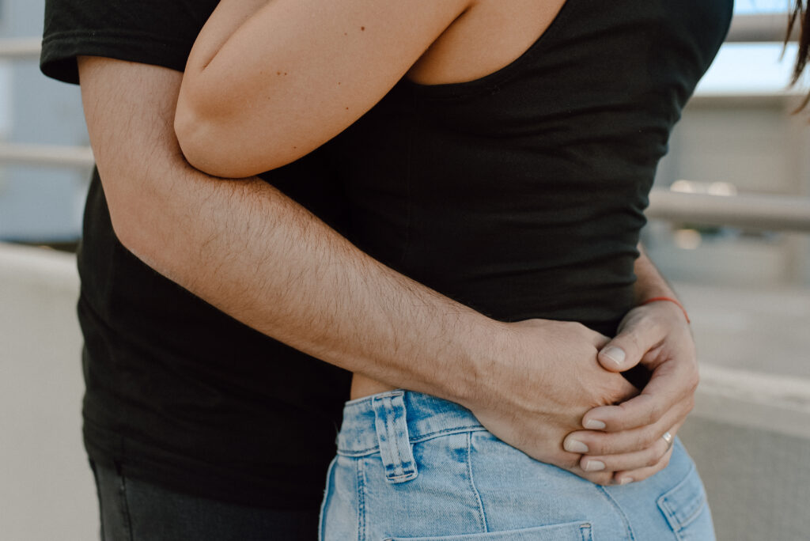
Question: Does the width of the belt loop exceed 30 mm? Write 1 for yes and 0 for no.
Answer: 0

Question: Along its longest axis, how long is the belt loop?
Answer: 55 mm

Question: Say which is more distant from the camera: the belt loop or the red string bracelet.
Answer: the red string bracelet

